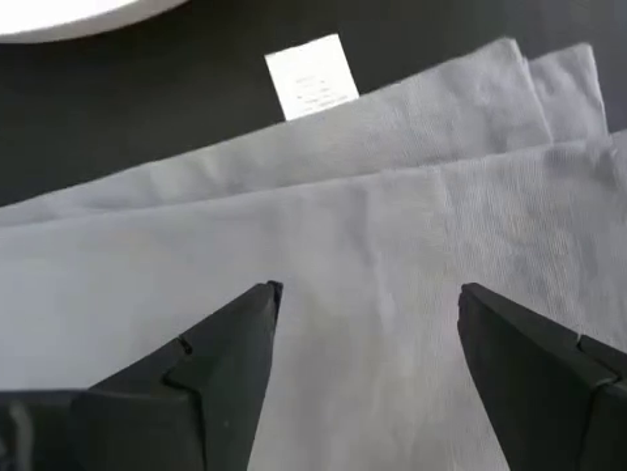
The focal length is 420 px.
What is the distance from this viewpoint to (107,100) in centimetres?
14.2

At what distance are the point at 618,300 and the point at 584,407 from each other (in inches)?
2.79

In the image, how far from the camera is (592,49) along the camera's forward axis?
5.05 inches

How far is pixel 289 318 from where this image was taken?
0.415 feet

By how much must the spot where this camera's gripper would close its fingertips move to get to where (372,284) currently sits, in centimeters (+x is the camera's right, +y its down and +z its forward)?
(0.1, -0.4, 1.7)

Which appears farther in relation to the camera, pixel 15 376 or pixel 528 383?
pixel 15 376

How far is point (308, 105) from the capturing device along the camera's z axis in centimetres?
13.6

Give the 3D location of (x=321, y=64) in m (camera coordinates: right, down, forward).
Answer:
(0.003, -0.055, 0.136)

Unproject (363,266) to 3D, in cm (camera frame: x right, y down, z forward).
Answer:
(1.5, 0.9, 12.5)

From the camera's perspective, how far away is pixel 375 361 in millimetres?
124

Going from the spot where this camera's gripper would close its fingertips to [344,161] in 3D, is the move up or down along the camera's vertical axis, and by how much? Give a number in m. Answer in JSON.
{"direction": "up", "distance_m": 0.041}

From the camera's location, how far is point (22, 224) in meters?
0.136

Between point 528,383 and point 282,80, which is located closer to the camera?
point 528,383

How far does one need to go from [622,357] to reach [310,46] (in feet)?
0.392

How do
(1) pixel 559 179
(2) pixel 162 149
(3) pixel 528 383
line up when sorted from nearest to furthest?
(3) pixel 528 383
(1) pixel 559 179
(2) pixel 162 149

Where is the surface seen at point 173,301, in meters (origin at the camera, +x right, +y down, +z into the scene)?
(-0.042, 0.020, 0.129)

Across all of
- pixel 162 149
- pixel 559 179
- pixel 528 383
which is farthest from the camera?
pixel 162 149

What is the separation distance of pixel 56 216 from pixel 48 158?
0.071ft

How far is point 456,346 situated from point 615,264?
0.050 meters

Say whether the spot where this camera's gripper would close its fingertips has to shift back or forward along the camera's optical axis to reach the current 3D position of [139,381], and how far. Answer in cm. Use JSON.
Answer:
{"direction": "back", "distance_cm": 4.7}

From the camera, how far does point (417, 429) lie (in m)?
0.121

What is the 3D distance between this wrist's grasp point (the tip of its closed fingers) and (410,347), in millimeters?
23

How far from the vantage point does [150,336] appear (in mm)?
129

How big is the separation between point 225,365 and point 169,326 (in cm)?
6.7

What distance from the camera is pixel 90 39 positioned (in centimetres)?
14.4

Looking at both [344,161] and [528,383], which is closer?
[528,383]

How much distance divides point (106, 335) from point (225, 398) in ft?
0.254
